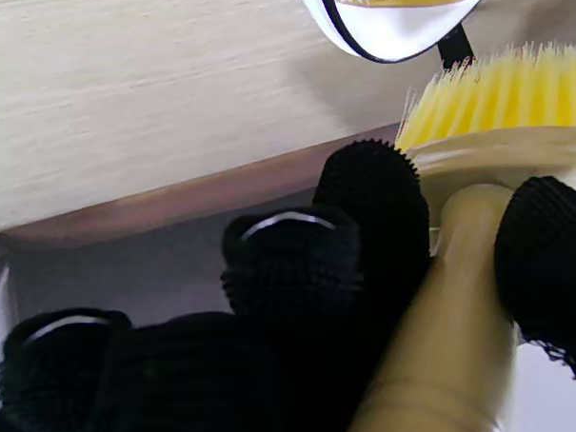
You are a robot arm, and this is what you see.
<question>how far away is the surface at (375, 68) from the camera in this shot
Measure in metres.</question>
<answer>0.32 metres</answer>
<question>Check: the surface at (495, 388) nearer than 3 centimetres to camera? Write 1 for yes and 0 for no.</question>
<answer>0</answer>
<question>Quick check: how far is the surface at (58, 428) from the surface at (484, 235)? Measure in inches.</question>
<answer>3 inches</answer>
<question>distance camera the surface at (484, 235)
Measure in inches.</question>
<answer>4 inches</answer>
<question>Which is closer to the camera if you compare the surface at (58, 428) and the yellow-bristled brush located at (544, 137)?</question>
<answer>the surface at (58, 428)</answer>
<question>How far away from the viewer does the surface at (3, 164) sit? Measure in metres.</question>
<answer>0.29 metres</answer>
